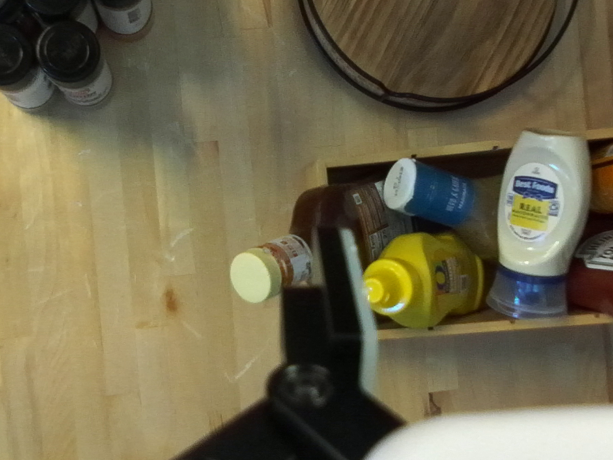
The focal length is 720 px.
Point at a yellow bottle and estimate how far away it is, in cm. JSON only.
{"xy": [423, 281], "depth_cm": 52.2}
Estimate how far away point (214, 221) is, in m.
0.623
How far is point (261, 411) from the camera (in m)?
0.117
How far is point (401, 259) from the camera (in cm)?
52.1
